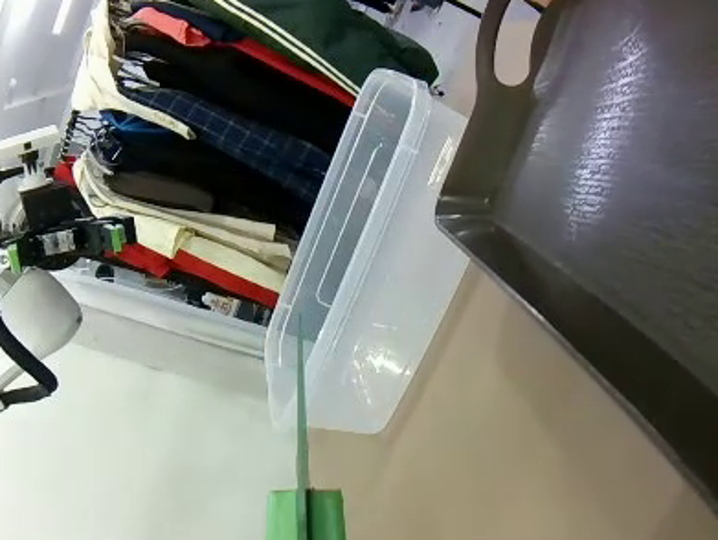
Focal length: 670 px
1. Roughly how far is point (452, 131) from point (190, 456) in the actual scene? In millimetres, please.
1576 mm
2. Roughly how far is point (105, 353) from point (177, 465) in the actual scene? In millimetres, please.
393 mm
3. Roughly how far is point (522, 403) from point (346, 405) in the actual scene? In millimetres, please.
200 mm
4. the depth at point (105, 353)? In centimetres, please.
173.6 cm
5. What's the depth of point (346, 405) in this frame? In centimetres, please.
57.2 cm
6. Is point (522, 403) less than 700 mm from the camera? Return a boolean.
true
